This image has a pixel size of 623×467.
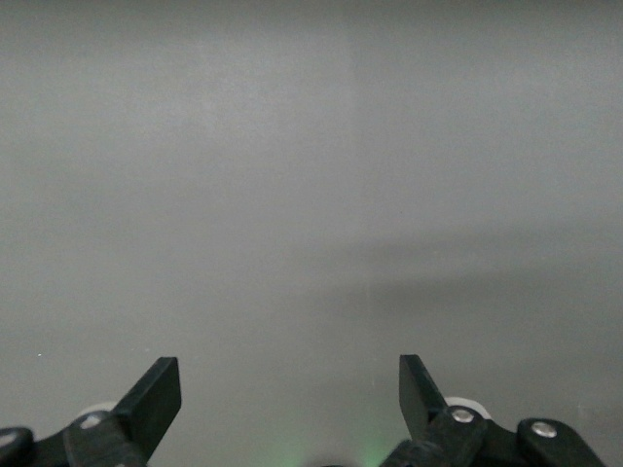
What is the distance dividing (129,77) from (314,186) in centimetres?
31.0

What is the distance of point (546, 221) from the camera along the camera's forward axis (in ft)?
1.900

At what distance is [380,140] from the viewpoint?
0.556 metres

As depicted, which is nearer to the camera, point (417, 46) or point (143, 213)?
point (417, 46)

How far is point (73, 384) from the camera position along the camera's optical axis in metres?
0.648

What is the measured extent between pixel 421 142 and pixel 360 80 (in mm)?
127

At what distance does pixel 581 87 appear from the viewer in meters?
0.537

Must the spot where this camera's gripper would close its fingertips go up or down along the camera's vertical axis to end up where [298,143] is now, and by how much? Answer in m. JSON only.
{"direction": "up", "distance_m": 0.202}

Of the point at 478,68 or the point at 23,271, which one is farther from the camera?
the point at 23,271

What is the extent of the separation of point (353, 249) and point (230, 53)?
339 mm

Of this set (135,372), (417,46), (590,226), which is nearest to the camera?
(417,46)

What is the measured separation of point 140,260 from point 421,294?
1.488 ft

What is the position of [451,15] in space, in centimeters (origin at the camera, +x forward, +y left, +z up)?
(51.9, -19.0, 31.0)

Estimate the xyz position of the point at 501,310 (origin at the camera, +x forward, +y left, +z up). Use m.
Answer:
(0.611, -0.305, -0.119)

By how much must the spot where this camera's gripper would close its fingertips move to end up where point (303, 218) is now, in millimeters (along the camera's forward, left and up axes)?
(418, 7, 92)

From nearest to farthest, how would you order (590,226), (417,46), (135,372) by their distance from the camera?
(417,46), (590,226), (135,372)

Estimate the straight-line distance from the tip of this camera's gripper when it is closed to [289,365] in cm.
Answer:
49.7

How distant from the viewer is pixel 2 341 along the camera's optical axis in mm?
631

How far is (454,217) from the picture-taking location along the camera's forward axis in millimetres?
579

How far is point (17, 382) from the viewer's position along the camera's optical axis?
2.124ft

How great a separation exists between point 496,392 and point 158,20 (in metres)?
0.789

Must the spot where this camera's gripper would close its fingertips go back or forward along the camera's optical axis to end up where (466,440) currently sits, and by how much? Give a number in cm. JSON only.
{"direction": "back", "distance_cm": 6.9}

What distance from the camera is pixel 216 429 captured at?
0.663m

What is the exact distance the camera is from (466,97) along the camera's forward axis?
1.779ft

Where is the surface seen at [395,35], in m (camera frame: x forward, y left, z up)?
(0.526, -0.114, 0.284)

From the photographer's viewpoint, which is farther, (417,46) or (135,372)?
(135,372)

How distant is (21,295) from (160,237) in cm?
25.7
